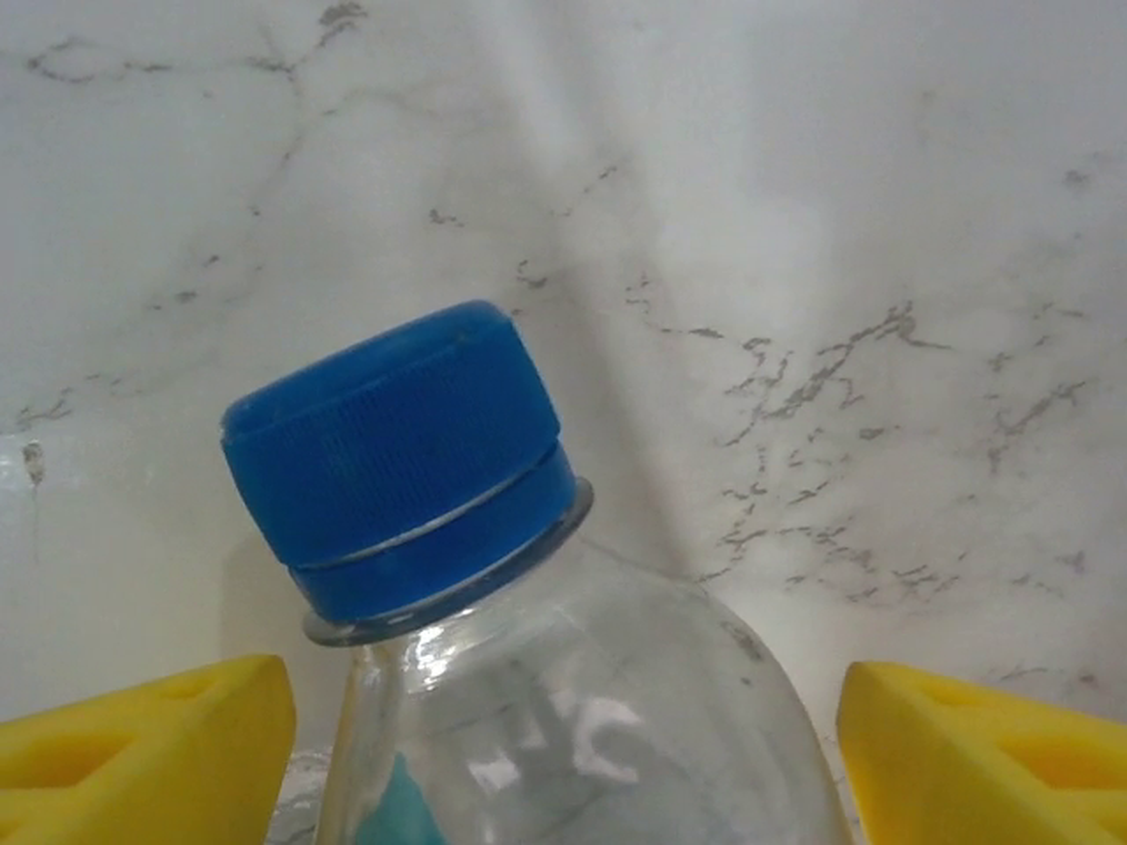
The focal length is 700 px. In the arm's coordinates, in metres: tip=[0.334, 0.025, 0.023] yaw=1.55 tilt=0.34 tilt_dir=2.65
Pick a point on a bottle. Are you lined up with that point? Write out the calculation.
Bottle: at (467, 576)
Spot straight below the gripper: (553, 651)
Gap right in the picture ≈ -0.013 m
Gap up in the picture ≈ 0.024 m
Picture right, in the arm's axes = (cos(yaw), sin(yaw)) = (cos(1.55), sin(1.55)) = (0.021, 1.000)
Picture up, in the arm's axes = (-sin(yaw), cos(yaw)) = (-1.000, 0.021)
Move = gap right × picture right + gap up × picture up = -0.013 × (0.021, 1.000) + 0.024 × (-1.000, 0.021) = (-0.024, -0.012) m
Target = tip + move = (0.334, 0.025) + (-0.024, -0.012) = (0.310, 0.013) m
Length of the move = √((-0.024)² + (-0.012)²) = 0.027 m
Lined up (within 0.02 m)? 0.027 ≥ 0.02, so no
